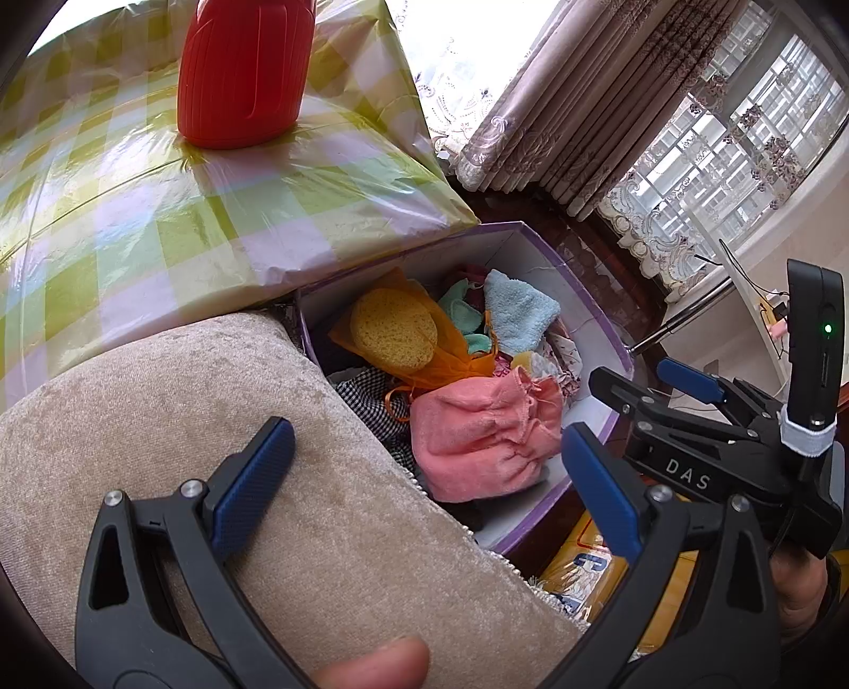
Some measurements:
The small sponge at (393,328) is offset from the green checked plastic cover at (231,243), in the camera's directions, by 10.7 centimetres to the right, 5.9 centimetres down and 8.3 centimetres forward.
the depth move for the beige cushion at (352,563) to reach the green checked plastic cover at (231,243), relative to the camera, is farther
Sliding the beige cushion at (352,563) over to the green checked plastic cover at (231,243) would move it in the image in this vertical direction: up.
